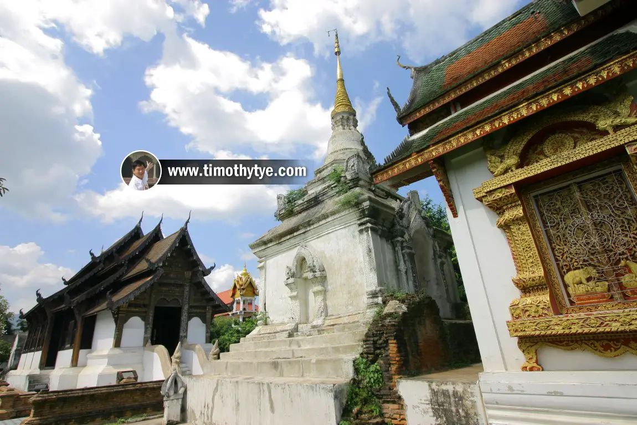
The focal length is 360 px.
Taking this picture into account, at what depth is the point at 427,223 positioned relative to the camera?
34.4 feet

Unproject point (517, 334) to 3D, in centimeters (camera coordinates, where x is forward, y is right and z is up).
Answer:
(409, 228, -140)

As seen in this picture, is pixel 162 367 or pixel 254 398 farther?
pixel 162 367

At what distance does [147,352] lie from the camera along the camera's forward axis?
14.8 metres

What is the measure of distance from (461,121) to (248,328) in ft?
45.2

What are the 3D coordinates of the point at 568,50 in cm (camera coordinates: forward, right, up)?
(507, 354, 230)

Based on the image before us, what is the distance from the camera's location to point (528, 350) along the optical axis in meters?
4.12

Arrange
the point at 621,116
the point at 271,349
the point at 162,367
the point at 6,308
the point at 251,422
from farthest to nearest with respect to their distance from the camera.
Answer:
the point at 6,308
the point at 162,367
the point at 271,349
the point at 251,422
the point at 621,116

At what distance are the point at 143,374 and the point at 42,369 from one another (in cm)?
603

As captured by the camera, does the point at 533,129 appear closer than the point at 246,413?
Yes

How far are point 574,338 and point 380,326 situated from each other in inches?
120

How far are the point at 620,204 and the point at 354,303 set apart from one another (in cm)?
539

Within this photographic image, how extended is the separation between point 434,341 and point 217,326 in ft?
52.0

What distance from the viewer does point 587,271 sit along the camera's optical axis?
415 centimetres

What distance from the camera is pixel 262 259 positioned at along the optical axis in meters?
11.2

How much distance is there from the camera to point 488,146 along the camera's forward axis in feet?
16.4

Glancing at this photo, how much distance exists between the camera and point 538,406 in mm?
3883

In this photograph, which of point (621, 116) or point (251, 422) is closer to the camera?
point (621, 116)

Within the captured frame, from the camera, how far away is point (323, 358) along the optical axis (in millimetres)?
6664

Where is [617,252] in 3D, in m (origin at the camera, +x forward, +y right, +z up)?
(4.03, 3.37, -0.46)

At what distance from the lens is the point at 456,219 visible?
16.9ft

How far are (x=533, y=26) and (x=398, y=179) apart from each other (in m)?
3.29

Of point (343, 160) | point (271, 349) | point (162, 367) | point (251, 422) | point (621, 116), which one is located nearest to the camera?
point (621, 116)
